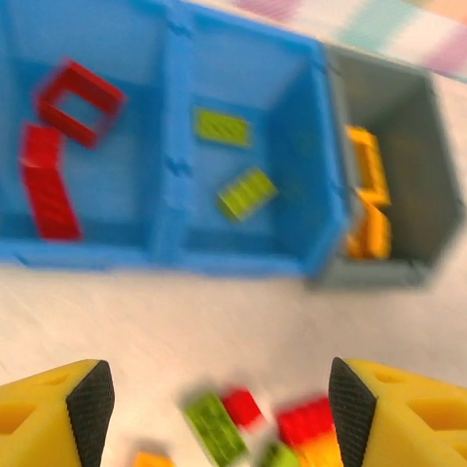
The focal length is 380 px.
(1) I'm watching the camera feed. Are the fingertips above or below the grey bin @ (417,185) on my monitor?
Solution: below
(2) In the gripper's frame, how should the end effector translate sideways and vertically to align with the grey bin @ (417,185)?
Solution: 0.234 m to the right; 0.070 m down
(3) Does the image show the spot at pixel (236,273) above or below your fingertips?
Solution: above
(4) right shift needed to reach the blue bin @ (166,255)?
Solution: no
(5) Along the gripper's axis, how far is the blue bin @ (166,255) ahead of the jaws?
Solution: 0.213 m
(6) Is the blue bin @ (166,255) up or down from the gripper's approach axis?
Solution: down
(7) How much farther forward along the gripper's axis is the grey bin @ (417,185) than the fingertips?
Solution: 0.354 m
